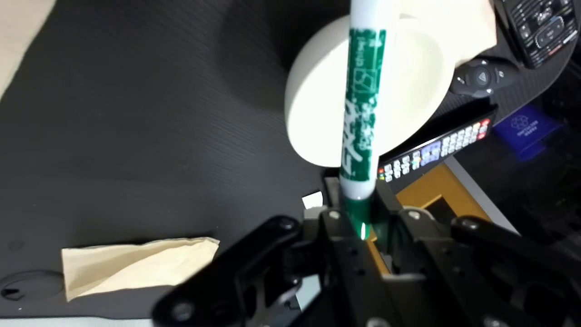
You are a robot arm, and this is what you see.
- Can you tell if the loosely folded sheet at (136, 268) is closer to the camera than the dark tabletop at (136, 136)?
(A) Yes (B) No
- B
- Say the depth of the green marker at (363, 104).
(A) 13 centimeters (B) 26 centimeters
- A
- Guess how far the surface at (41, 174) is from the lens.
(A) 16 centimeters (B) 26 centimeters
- B
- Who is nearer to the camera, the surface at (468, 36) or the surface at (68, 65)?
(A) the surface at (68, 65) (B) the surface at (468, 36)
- A
